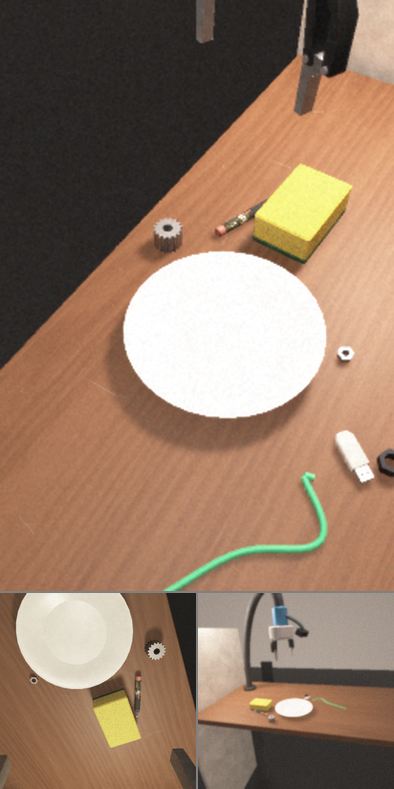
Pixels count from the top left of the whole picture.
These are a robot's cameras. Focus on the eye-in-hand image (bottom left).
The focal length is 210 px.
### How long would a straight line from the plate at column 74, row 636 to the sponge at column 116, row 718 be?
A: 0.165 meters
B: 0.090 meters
A

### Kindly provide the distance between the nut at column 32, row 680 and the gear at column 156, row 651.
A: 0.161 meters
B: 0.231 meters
B

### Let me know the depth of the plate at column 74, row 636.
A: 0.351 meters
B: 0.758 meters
A

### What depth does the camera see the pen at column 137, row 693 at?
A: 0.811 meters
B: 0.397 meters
B

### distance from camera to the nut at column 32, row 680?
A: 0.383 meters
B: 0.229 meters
A

